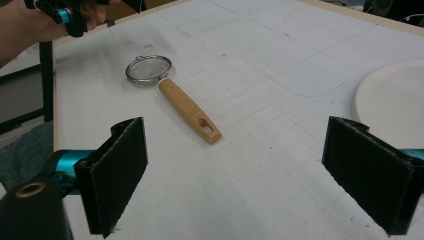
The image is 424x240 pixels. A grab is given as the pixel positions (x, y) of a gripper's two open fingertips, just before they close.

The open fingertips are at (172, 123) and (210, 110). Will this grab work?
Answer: Yes

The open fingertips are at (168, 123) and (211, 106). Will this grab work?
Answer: Yes

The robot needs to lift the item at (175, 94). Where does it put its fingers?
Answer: [[170, 119], [201, 102]]

